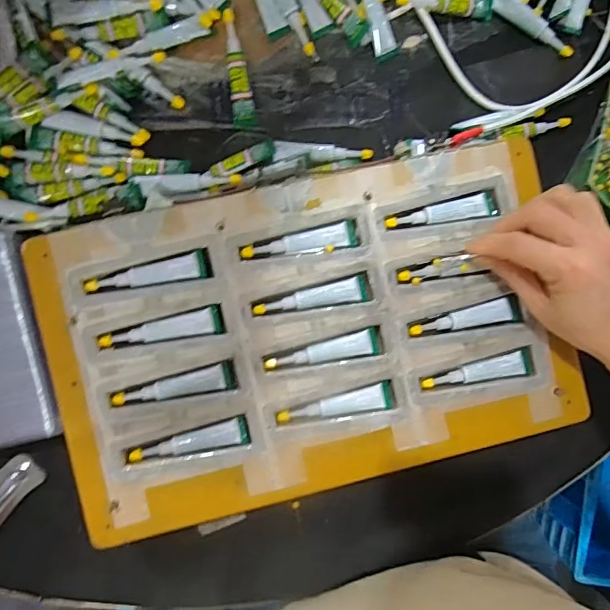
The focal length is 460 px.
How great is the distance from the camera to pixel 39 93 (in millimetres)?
352

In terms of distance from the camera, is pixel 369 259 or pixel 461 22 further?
pixel 461 22

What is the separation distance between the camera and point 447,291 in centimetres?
35.6

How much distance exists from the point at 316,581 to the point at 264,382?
0.182 m

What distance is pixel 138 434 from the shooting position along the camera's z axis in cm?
33.4

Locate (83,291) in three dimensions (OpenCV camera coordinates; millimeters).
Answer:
(-160, -10, 335)

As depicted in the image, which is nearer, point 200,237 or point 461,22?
point 200,237

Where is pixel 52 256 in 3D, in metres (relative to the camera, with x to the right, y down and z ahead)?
(-0.182, -0.035, 0.334)

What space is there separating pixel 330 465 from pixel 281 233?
0.176 metres

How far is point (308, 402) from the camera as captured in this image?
345mm

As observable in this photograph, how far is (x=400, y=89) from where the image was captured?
392 millimetres

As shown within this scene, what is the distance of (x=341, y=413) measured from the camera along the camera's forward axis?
1.142 ft

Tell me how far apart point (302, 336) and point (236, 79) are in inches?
8.30

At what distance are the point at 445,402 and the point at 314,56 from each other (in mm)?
298

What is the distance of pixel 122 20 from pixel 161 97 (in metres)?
0.058

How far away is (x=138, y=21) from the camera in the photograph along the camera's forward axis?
1.178ft

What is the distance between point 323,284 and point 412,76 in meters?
0.199

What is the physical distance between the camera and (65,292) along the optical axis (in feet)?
1.093

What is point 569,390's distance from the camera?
0.361m

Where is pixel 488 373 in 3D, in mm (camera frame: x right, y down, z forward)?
(141, 53, 355)
